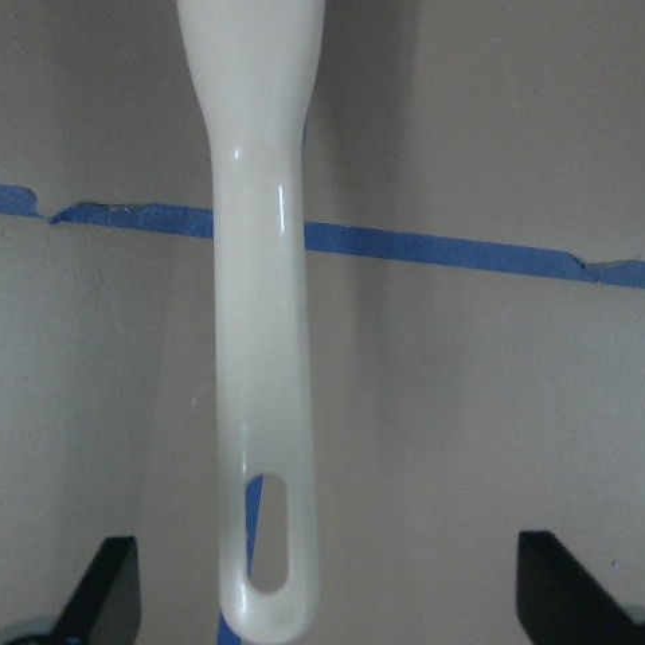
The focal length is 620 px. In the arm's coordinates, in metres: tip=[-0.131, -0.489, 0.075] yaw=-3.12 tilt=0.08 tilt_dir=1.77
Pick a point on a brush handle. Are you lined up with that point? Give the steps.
Brush handle: pixel (253, 50)
Going straight down, the gripper lands at: (325, 551)
Gap right in the picture: about -0.015 m
Gap up in the picture: about 0.126 m
Picture right, in the arm's axes = (cos(yaw), sin(yaw)) = (cos(-3.12), sin(-3.12)) = (-1.000, -0.022)
Picture up, in the arm's axes = (-sin(yaw), cos(yaw)) = (0.022, -1.000)
Move = gap right * picture right + gap up * picture up = -0.015 * (-1.000, -0.022) + 0.126 * (0.022, -1.000) = (0.018, -0.126) m
Target = tip + move = (-0.131, -0.489) + (0.018, -0.126) = (-0.113, -0.615) m
Distance to move = sqrt(0.018^2 + (-0.126)^2) = 0.127 m
Lined up (within 0.02 m)? 0.127 >= 0.02, so no
